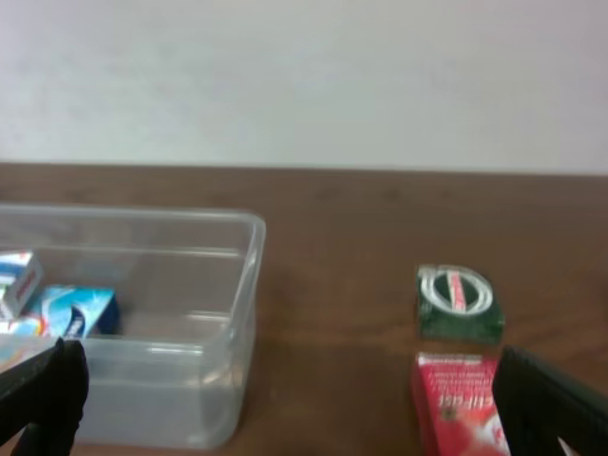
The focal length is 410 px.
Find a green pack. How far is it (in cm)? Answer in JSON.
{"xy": [461, 316], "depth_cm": 31.1}
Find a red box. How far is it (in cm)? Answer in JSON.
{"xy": [452, 378], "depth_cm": 24.7}
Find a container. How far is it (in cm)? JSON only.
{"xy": [174, 257], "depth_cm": 31.1}
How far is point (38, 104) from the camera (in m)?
0.583
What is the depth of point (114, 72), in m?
0.552
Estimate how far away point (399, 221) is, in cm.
47.8
